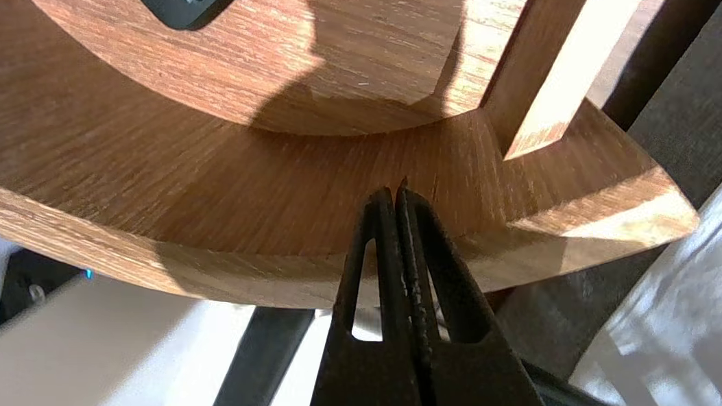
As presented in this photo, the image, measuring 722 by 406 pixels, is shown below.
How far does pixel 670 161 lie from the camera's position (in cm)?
43.5

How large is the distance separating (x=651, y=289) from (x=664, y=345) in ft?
0.166

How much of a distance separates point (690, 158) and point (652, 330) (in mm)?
163

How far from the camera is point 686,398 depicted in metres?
0.324

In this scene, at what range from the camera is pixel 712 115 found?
0.404 metres

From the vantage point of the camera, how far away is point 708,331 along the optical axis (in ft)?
1.051

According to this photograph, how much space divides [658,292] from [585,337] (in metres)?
0.111

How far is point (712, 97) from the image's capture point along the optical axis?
1.350ft

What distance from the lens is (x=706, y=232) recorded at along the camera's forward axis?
0.344 meters

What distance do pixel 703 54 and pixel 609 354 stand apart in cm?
31.5

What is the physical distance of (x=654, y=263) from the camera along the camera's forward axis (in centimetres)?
39.2

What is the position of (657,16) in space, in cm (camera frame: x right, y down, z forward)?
(35.4, -22.3, 53.0)

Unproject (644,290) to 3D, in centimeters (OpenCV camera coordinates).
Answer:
(25.3, 7.8, 39.6)

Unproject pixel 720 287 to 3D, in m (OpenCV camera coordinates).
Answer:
(0.259, 0.061, 0.320)

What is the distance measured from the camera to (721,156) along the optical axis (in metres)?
0.374

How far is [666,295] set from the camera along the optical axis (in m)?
0.368
